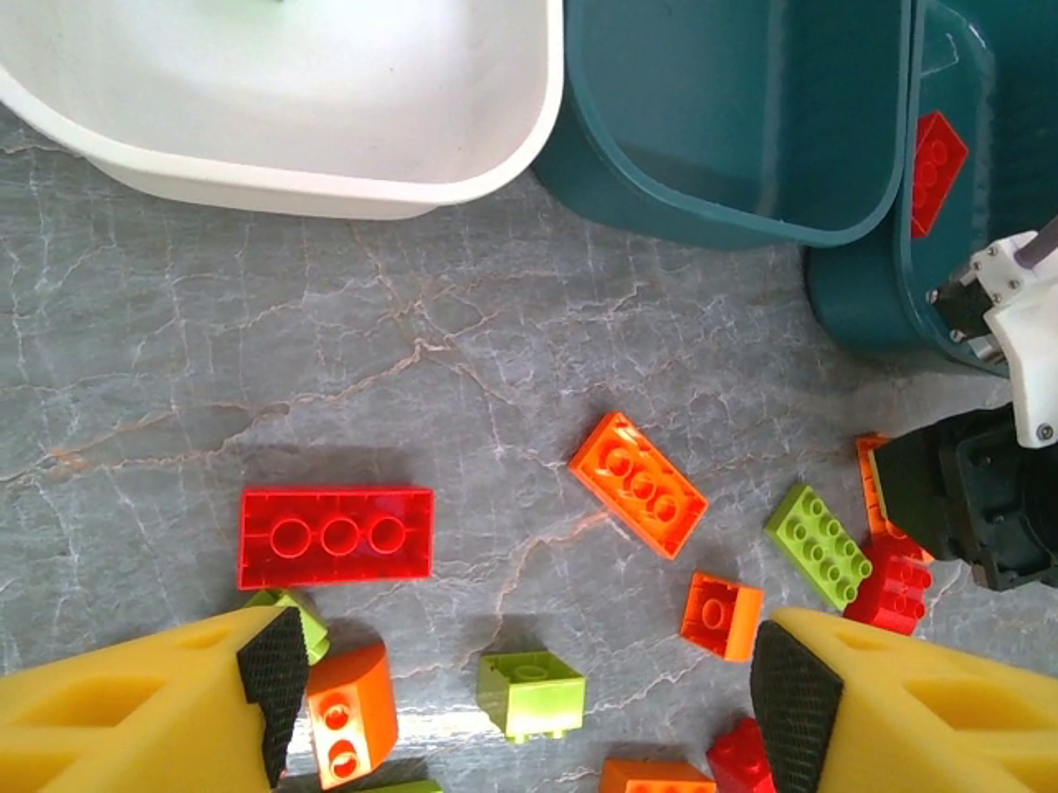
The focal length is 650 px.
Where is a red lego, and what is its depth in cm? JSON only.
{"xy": [938, 166], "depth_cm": 35.0}
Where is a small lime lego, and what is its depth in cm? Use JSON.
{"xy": [531, 691], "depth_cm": 23.7}
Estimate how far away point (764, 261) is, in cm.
33.0
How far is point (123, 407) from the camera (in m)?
0.21
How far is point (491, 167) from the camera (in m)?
0.20
